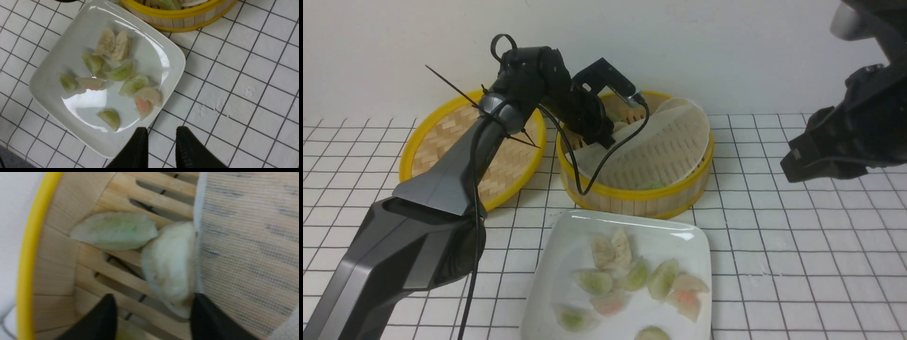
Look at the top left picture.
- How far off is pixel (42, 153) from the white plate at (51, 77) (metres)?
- Roughly 0.149 m in a straight line.
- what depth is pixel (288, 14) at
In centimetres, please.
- It's about 37.7 cm away.
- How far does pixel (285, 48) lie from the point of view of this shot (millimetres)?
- Maybe 370 mm.
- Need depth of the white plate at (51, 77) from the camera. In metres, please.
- Depth: 0.417 m.
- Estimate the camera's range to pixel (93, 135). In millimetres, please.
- Around 393 mm.
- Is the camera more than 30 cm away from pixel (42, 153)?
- Yes
